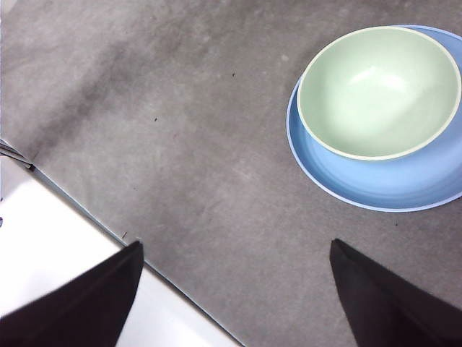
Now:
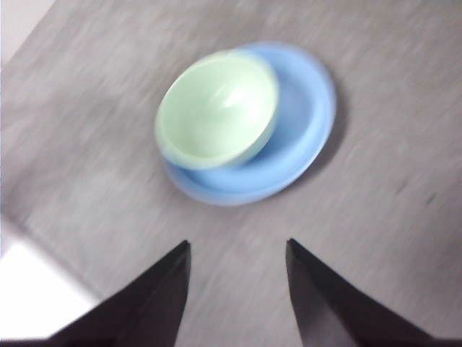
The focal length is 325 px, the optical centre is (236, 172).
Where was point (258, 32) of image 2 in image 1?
out of view
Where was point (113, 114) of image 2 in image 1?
[121, 58]
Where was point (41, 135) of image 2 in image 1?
[50, 76]
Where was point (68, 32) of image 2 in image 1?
out of view
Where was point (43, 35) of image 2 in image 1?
out of view
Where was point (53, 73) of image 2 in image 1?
[61, 17]
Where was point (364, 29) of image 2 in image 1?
out of view
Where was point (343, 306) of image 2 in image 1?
on the gripper
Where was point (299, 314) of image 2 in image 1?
on the gripper
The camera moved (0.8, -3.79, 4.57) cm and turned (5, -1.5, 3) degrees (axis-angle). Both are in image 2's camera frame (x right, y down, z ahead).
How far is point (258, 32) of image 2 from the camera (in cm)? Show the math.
Same point in image 1: out of view, so can't triangulate
Estimated depth ≈ 44.1 cm
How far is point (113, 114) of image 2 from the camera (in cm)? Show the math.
Same point in image 1: (121, 58)
Lens distortion: small
With the camera's turn undone = (121, 58) rotated by (-5, 1.5, -3) degrees = (128, 96)
Shift in y = 96 - 114 = -18 px
Pixels from centre = 96 - 172 = -76 px
Depth = (focal length * move down - pixels from centre * move ahead) / shift = (325 * (-3.79) - (-76) * 4.57) / (-18) = (-1231.75 - (-347.32)) / (-18) = -884.43 / (-18) = 49.1 cm
